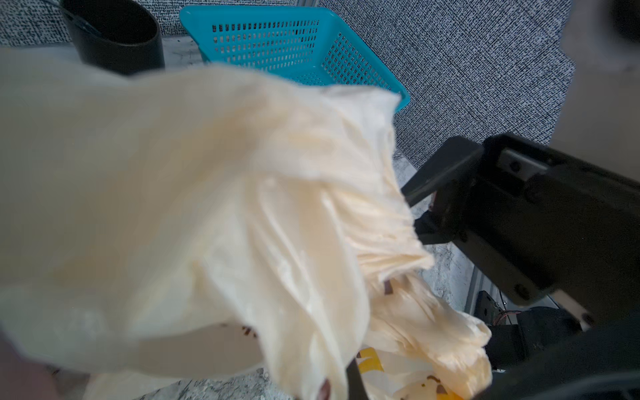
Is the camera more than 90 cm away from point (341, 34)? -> no
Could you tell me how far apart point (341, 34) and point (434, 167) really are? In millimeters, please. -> around 496 mm
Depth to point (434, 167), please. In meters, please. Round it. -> around 0.11 m
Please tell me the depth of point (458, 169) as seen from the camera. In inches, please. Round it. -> around 4 in
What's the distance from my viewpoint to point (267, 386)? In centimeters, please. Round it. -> around 24 cm
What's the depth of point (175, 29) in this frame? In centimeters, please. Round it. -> around 40 cm
